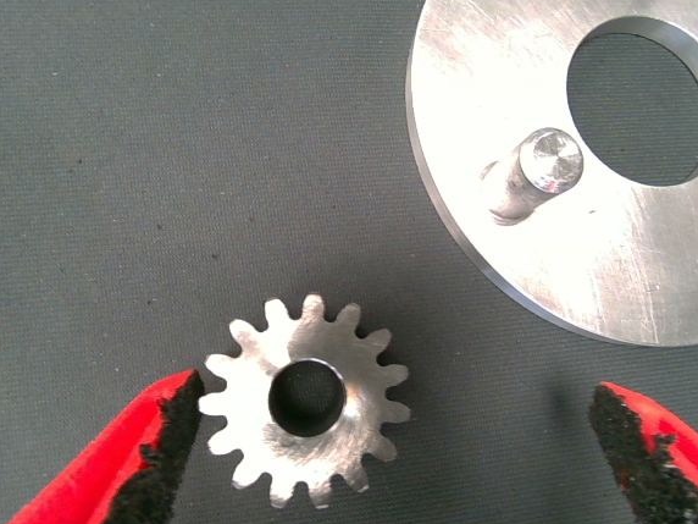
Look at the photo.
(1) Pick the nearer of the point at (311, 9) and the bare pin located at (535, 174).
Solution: The closer one is the bare pin located at (535, 174).
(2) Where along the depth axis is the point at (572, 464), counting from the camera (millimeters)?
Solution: Around 118 millimeters.
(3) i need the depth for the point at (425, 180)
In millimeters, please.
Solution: 124 millimeters from the camera.
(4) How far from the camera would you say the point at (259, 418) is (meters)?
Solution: It's roughly 0.100 meters from the lens.
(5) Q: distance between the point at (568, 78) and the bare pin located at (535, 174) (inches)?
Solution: Roughly 2.3 inches.
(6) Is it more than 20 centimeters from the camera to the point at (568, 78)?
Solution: Nope
